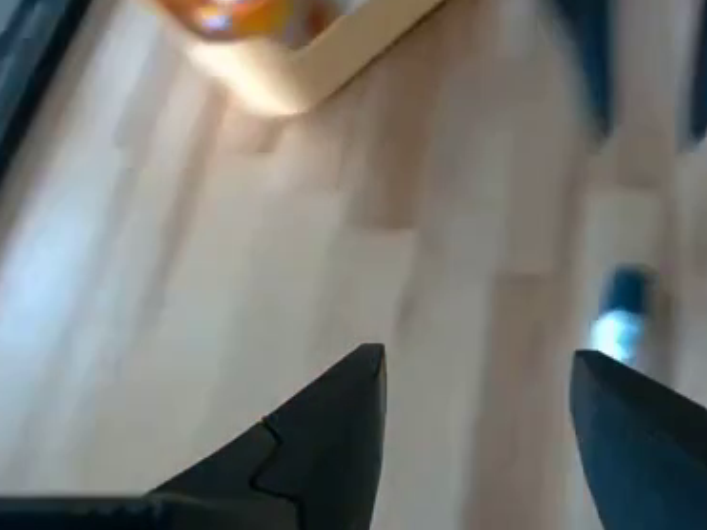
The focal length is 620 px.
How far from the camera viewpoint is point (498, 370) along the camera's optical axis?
27.5 cm

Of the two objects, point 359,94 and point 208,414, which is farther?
point 359,94

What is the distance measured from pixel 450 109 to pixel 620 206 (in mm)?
112

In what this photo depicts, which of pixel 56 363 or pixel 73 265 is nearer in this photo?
pixel 56 363

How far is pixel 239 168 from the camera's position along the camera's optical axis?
373mm

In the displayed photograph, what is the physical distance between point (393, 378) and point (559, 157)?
0.471ft

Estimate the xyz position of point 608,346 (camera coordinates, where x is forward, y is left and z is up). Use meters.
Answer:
(0.260, -0.113, -0.036)

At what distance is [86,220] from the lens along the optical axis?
1.275ft

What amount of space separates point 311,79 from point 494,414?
0.667 feet

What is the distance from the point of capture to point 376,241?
32.4 centimetres

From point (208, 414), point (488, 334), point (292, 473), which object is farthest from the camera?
point (208, 414)

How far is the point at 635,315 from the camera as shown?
10.09 inches

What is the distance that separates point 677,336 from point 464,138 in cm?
15.3

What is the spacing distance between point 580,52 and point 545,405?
0.485 feet

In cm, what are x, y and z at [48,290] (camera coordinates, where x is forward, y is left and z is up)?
(37.2, 17.0, -1.5)

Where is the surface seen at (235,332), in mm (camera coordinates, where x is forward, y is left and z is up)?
(325, 59, -35)

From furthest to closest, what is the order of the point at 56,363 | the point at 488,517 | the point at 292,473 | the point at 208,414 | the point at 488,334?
the point at 56,363 → the point at 208,414 → the point at 488,334 → the point at 488,517 → the point at 292,473

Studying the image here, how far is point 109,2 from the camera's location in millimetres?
477

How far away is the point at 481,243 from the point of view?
30.6 centimetres

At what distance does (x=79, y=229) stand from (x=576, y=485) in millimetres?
310

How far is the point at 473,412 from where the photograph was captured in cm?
27.0

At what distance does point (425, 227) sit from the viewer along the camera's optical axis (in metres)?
0.319

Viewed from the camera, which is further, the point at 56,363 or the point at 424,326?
the point at 56,363
